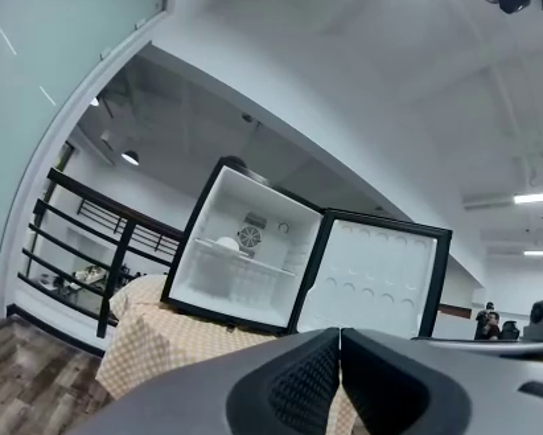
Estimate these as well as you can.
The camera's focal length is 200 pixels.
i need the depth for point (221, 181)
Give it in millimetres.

665 millimetres

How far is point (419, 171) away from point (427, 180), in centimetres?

27 centimetres

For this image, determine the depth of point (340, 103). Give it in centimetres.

197 centimetres

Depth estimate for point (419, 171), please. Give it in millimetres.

2407 millimetres

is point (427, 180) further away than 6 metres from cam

No

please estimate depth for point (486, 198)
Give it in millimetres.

2449 millimetres

